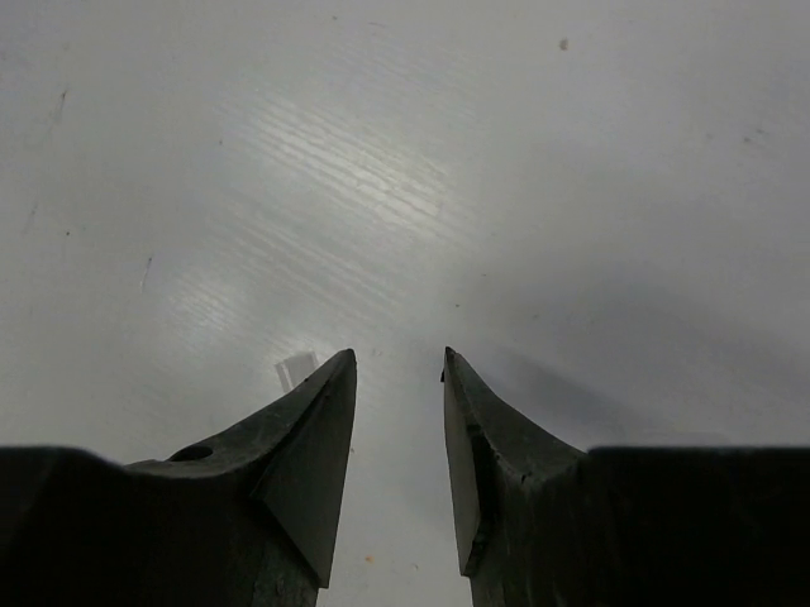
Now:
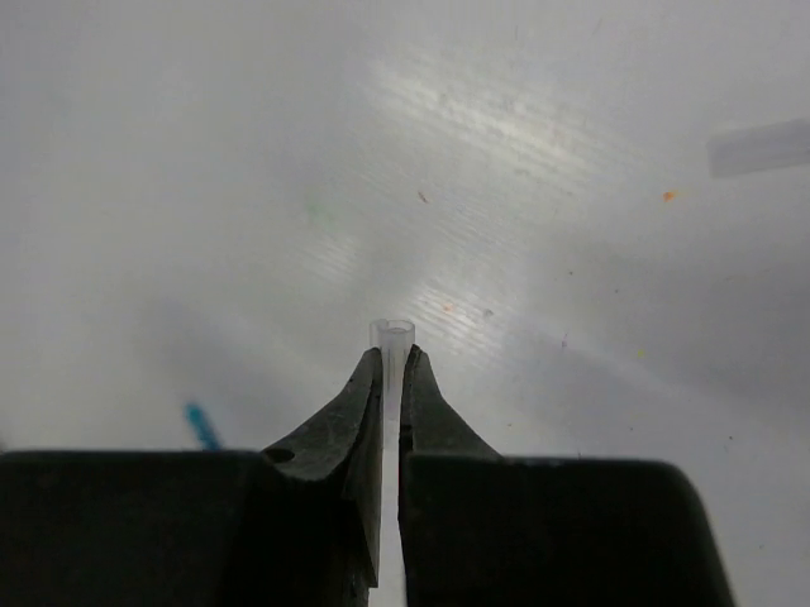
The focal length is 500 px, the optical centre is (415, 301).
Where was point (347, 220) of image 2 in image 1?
hidden
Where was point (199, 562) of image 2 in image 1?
on the gripper
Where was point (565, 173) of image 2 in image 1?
hidden
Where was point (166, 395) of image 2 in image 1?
out of view
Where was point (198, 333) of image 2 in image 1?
hidden
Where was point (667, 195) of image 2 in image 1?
hidden
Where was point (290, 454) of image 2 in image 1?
on the gripper
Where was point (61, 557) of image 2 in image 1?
on the gripper
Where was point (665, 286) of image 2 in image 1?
hidden
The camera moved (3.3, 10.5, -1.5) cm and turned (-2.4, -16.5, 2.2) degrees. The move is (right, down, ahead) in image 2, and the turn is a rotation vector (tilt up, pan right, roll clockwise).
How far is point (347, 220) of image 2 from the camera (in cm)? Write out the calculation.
Same point in image 1: hidden, so can't triangulate
Estimated depth ≈ 26.4 cm
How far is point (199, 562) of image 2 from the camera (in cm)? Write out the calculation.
Same point in image 1: it moves with the camera, so can't triangulate
Estimated depth ≈ 3.0 cm
